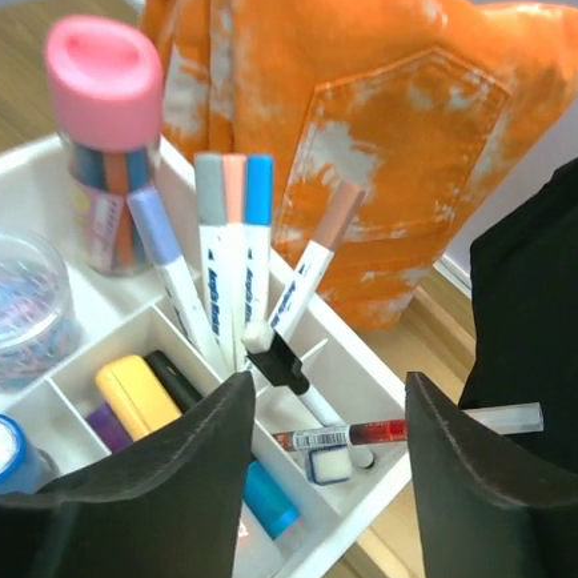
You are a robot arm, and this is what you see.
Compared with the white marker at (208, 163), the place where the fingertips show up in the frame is lower.
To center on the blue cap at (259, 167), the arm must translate left.
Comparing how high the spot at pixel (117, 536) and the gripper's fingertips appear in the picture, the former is lower.
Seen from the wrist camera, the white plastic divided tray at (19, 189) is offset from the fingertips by 6.0in to the left.
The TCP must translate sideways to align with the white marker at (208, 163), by 2.1in to the left.
